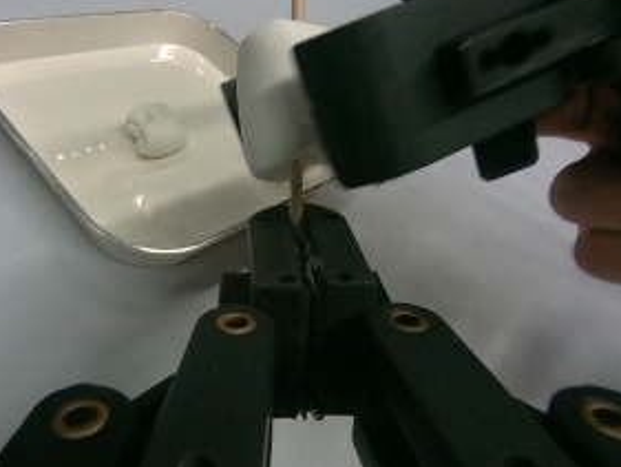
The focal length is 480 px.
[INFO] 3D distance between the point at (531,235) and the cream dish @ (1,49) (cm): 31.0
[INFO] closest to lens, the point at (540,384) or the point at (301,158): point at (301,158)
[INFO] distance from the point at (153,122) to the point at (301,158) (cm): 13.6
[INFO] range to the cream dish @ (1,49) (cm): 20.7
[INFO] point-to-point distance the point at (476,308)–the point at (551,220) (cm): 12.8
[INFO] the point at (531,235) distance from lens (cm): 31.2
